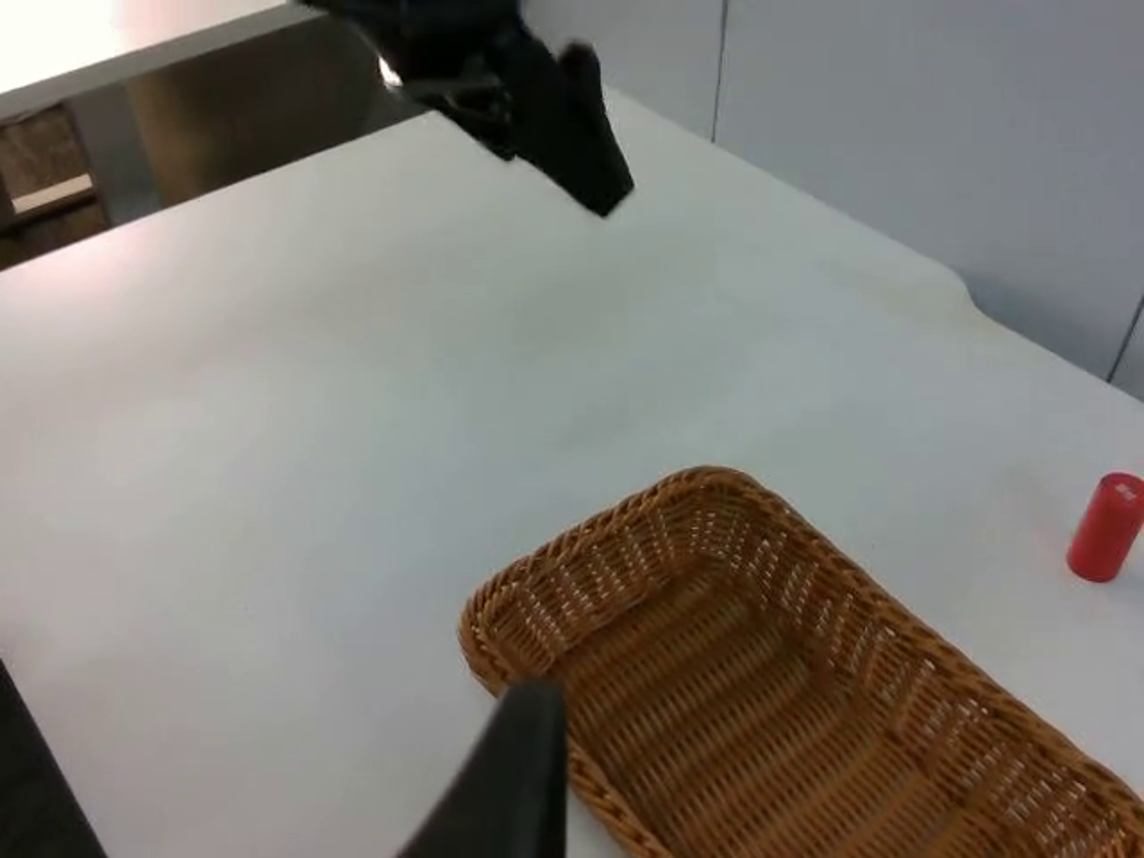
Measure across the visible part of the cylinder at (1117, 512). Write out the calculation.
Physical span ≈ 6.7 cm
Opposite edges: (1084, 578), (1136, 476)
Apparent span = √((1136 - 1084)² + (578 - 476)²) = 114 px
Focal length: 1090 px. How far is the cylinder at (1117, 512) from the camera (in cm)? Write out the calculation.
Distance from the camera = focal length × physical span / apparent span = 1090 × 6.7 / 114 = 64.1 cm
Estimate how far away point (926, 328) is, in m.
0.804
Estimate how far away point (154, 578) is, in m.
0.625
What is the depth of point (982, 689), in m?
0.505
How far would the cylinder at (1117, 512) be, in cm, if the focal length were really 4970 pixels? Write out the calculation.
Distance from the camera = focal length × physical span / apparent span = 4970 × 6.7 / 114 = 292.1 cm
